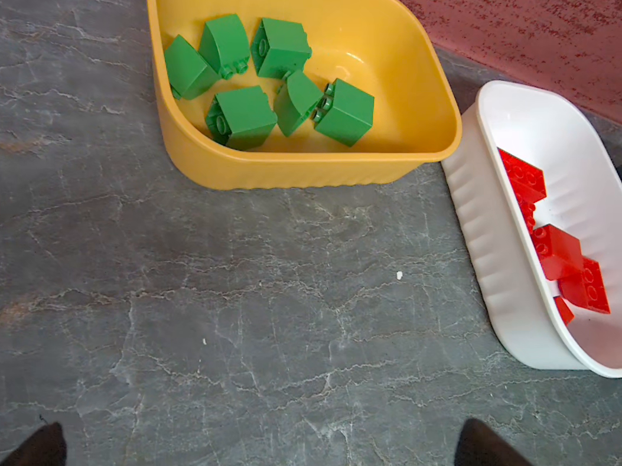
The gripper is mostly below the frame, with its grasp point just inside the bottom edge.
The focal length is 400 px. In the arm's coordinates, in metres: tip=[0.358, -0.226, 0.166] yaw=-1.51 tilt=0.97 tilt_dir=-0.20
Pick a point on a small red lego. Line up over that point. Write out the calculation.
Small red lego: pixel (527, 179)
Spot straight below the gripper: (157, 436)
Gap right in the image ≈ 0.336 m
Gap up in the image ≈ 0.210 m
Image right, in the arm's axes = (cos(yaw), sin(yaw)) = (cos(-1.51), sin(-1.51)) = (0.061, -0.998)
Image up, in the arm's axes = (-sin(yaw), cos(yaw)) = (0.998, 0.061)
Move = gap right × image right + gap up × image up = 0.336 × (0.061, -0.998) + 0.210 × (0.998, 0.061) = (0.230, -0.323) m
Goal = tip + move = (0.358, -0.226) + (0.230, -0.323) = (0.588, -0.549) m
Distance to move = √(0.230² + (-0.323)²) = 0.397 m
Lined up to begin with (within 0.02 m)? 0.397 ≥ 0.02, so no
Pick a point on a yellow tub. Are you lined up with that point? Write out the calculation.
Yellow tub: pixel (369, 44)
Spot straight below the gripper: (157, 436)
Gap right in the image ≈ 0.163 m
Gap up in the image ≈ 0.314 m
Image right, in the arm's axes = (cos(yaw), sin(yaw)) = (cos(-1.51), sin(-1.51)) = (0.061, -0.998)
Image up, in the arm's axes = (-sin(yaw), cos(yaw)) = (0.998, 0.061)
Move = gap right × image right + gap up × image up = 0.163 × (0.061, -0.998) + 0.314 × (0.998, 0.061) = (0.323, -0.144) m
Goal = tip + move = (0.358, -0.226) + (0.323, -0.144) = (0.681, -0.370) m
Distance to move = √(0.323² + (-0.144)²) = 0.354 m
Lined up (within 0.02 m)? 0.354 ≥ 0.02, so no
